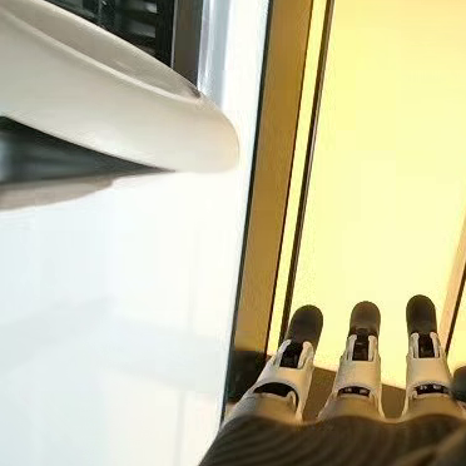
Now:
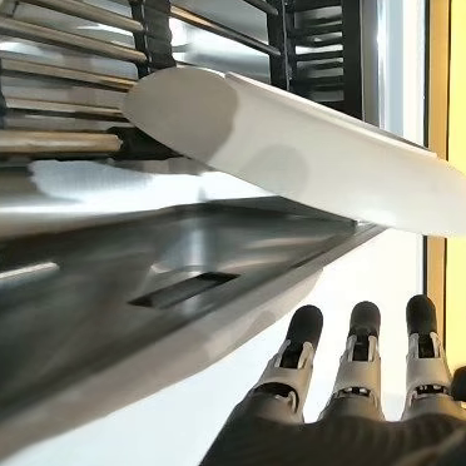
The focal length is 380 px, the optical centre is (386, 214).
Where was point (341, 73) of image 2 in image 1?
[155, 10]
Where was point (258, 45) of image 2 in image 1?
out of view
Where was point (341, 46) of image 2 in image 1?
out of view
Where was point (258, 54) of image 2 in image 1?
out of view
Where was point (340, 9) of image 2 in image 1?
out of view
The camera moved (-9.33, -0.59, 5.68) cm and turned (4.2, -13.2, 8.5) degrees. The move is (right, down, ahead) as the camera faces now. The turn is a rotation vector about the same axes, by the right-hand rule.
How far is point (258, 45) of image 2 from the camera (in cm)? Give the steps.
In image 1: out of view, so can't triangulate
Depth ≈ 29.4 cm
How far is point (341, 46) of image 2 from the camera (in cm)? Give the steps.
In image 1: out of view, so can't triangulate
Depth ≈ 30.6 cm
